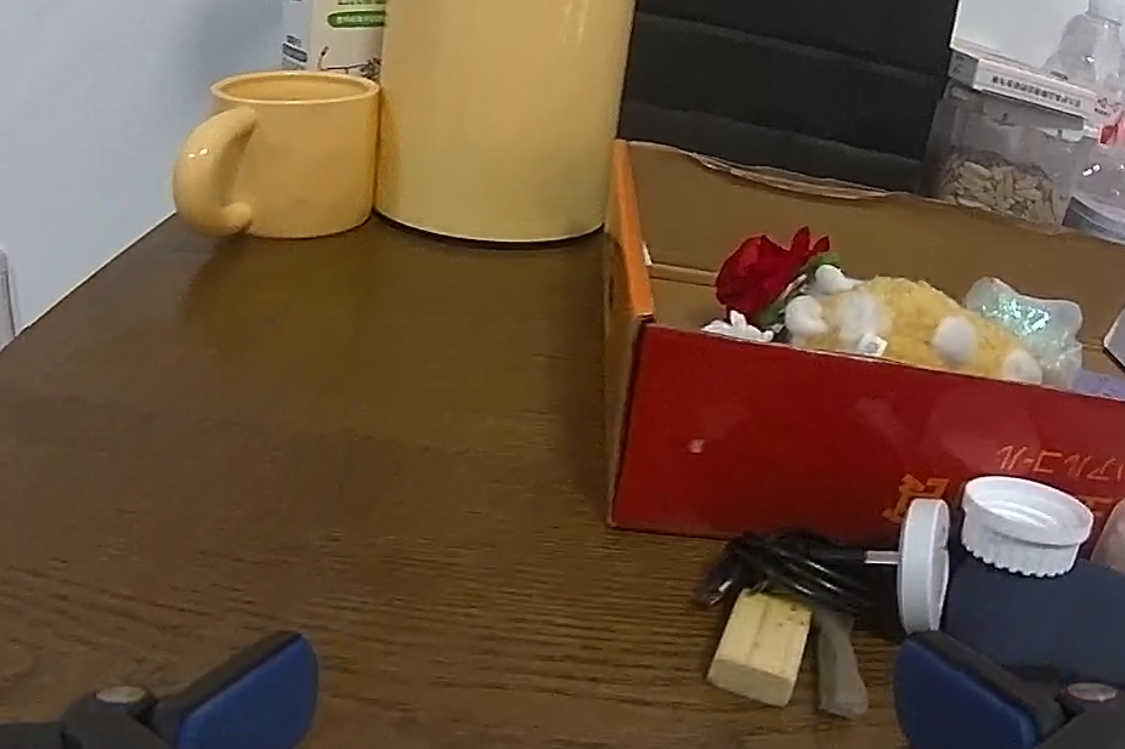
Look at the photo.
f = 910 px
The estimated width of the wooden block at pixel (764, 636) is 2 cm.
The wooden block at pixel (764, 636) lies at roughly 23 cm from the camera.
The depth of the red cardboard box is 26 cm.
